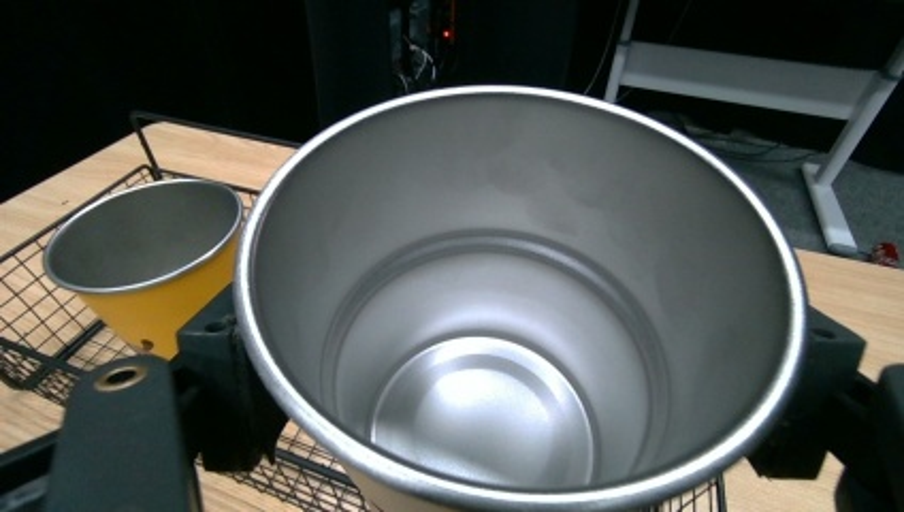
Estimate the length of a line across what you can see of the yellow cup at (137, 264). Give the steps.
Real size ≈ 8.4 cm
Edges: (99, 315), (199, 182)
Apparent size = √((199 − 99)² + (315 − 182)²) = 166 px
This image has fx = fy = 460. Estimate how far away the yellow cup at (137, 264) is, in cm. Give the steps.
Depth = focal length × real size ÷ apparent size = 460 × 8.4 ÷ 166 = 23.3 cm
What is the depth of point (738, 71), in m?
1.441
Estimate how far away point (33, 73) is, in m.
0.950
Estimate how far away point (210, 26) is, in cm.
121.9
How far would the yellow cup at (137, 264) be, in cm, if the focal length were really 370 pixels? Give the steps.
Depth = focal length × real size ÷ apparent size = 370 × 8.4 ÷ 166 = 18.7 cm
